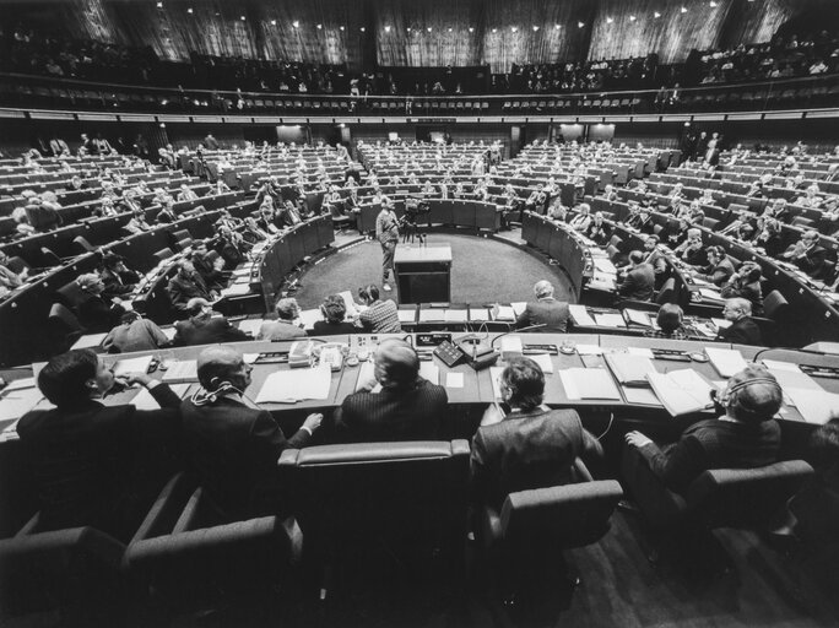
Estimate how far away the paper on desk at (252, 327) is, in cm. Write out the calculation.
Endpoints: (238, 326), (262, 326)
Actual span ≈ 27.4 cm
Span in the image = 262 - 238 = 24 px
Focal length ≈ 390 px
Distance = focal length × actual span / span in the image = 390 × 27.4 / 24 = 445.2 cm
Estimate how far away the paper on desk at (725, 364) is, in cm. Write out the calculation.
Endpoints: (708, 346), (728, 378)
Actual span ≈ 27.6 cm
Span in the image = √((728 - 708)² + (378 - 346)²) = 38 px
Distance = focal length × actual span / span in the image = 390 × 27.6 / 38 = 283.3 cm
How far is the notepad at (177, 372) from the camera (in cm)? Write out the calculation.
Endpoints: (162, 376), (197, 374)
Actual span ≈ 26.7 cm
Span in the image = √((197 - 162)² + (376 - 374)²) = 35 px
Distance = focal length × actual span / span in the image = 390 × 26.7 / 35 = 297.5 cm
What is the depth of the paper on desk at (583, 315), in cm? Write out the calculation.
Endpoints: (568, 304), (595, 326)
Actual span ≈ 35.3 cm
Span in the image = √((595 - 568)² + (326 - 304)²) = 35 px
Distance = focal length × actual span / span in the image = 390 × 35.3 / 35 = 393.3 cm
